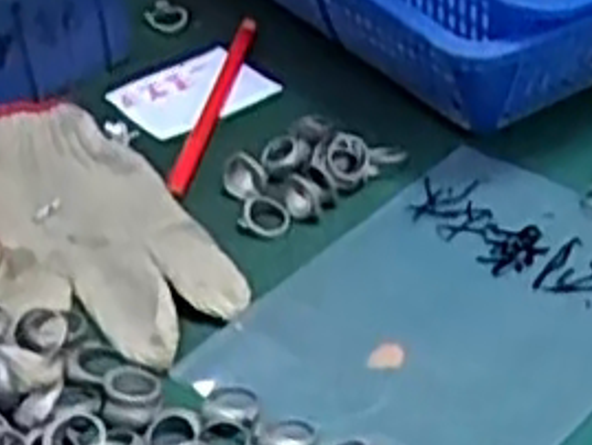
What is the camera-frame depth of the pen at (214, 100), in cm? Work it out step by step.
Opposite edges: (253, 20), (172, 195)
Actual size across the line of sight ≈ 10.0 cm
Apparent size = √((253 - 172)² + (195 - 20)²) = 193 px
Focal length ≈ 1270 px
Depth = focal length × actual size / apparent size = 1270 × 10.0 / 193 = 65.8 cm
